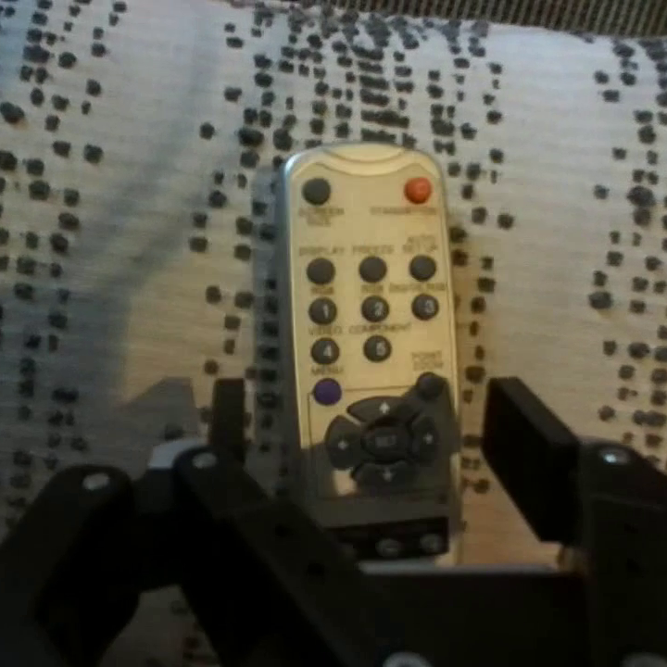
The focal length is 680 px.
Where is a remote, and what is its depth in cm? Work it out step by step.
Location: (367, 325)
Edges: (281, 357), (456, 351)
Size in pixels = sqrt((456 - 281)^2 + (357 - 351)^2) = 175 px
Real size: about 4.8 cm
Distance from the camera = focal length * real size / size in pixels = 680 * 4.8 / 175 = 18.7 cm
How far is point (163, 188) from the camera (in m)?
0.188
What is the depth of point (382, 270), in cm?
18.4
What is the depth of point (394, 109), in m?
0.203
